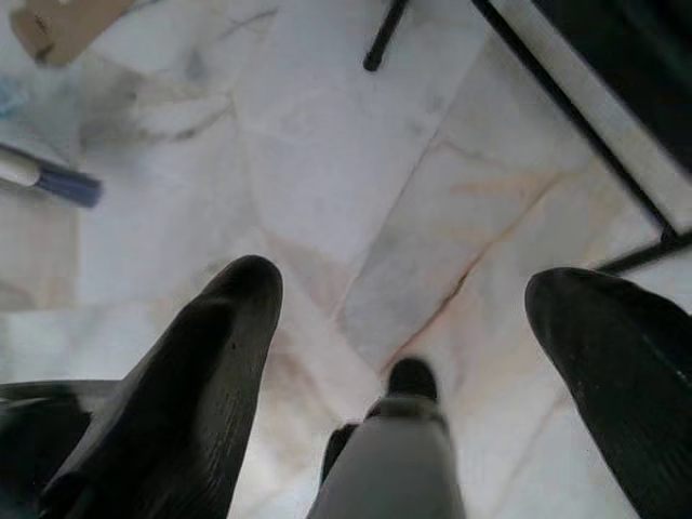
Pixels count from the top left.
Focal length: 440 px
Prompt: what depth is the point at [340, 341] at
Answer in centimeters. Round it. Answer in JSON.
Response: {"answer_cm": 64}

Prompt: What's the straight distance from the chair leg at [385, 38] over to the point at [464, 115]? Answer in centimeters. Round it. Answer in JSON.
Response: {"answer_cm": 16}

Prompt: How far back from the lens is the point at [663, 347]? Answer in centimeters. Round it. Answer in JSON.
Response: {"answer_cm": 6}

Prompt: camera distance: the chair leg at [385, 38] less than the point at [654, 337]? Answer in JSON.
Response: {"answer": false}

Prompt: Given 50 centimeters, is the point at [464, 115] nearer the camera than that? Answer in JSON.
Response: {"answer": false}

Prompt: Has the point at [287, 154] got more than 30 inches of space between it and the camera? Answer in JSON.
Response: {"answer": false}

